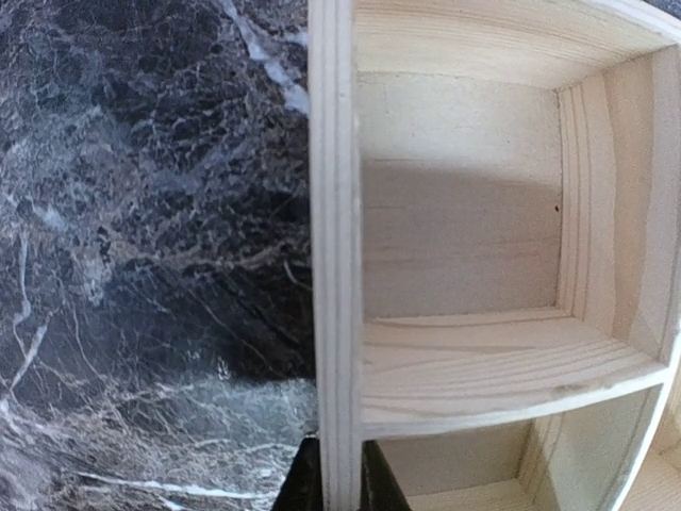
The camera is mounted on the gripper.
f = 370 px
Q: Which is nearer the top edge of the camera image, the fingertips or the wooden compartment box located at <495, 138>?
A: The wooden compartment box located at <495, 138>.
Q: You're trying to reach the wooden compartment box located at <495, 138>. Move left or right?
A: Right.
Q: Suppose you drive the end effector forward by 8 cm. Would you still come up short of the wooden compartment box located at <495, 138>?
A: No.
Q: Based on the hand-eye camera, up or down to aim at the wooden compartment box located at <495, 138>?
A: Up.
